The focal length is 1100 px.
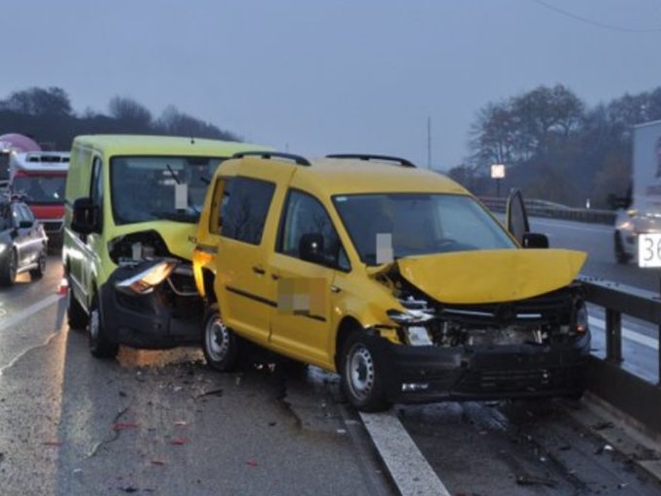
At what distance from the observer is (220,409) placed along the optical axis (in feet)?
28.0

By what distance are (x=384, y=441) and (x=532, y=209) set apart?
2242 inches

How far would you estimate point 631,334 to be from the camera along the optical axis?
13014 millimetres

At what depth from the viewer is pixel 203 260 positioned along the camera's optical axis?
10345mm

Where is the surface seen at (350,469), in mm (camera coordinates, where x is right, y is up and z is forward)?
(119, -1349, 6730)

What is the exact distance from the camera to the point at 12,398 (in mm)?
8806

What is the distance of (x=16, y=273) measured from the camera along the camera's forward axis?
63.6 feet

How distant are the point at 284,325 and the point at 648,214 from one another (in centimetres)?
1712

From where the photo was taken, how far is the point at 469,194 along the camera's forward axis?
31.1ft

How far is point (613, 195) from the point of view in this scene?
85.5 feet

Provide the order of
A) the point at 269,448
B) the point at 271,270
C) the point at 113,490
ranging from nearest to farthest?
1. the point at 113,490
2. the point at 269,448
3. the point at 271,270

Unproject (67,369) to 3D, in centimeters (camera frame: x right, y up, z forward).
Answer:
(-246, -114, 1027)

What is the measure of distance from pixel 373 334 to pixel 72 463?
2229 millimetres

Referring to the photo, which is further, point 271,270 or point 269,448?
point 271,270

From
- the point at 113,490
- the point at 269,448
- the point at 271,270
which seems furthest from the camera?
the point at 271,270

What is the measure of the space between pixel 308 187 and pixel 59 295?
383 inches

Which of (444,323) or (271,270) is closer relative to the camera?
(444,323)

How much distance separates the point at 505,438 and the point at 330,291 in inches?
66.7

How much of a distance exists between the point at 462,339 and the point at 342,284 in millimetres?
1024

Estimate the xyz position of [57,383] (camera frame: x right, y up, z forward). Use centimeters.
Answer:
(-238, -118, 955)

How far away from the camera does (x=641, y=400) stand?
7337 millimetres

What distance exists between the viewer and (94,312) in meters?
11.0

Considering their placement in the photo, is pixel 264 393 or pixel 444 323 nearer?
pixel 444 323
